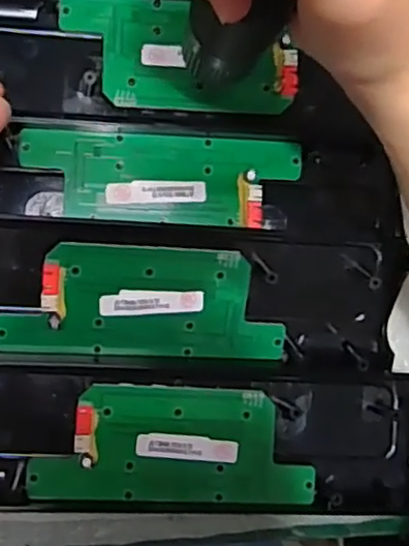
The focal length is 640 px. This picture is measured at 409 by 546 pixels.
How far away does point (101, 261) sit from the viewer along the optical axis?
29.2 cm

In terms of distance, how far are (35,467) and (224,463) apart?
90mm

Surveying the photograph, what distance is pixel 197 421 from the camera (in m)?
0.31

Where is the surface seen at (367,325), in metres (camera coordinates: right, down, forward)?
(0.082, 0.027, 0.331)

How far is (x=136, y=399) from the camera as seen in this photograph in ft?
1.00

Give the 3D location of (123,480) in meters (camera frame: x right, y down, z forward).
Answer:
(-0.039, 0.098, 0.300)

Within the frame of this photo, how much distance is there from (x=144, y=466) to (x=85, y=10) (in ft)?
0.73

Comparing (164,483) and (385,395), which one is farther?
(385,395)

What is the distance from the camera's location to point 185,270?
0.986 ft

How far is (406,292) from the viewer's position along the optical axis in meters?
0.35

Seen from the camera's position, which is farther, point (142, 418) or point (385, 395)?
point (385, 395)

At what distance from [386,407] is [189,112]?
18.3cm

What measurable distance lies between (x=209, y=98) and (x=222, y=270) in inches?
3.55

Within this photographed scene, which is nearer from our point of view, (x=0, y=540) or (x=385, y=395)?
(x=0, y=540)

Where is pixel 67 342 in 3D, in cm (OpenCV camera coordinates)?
(-6.5, 3.3, 30.1)

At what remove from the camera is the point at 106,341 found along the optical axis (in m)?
0.30

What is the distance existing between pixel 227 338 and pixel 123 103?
0.415 ft

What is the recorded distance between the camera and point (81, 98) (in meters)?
0.32

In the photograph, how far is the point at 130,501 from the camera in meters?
0.30

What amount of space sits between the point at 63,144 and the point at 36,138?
1.3 centimetres

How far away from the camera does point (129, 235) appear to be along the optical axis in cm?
31.3
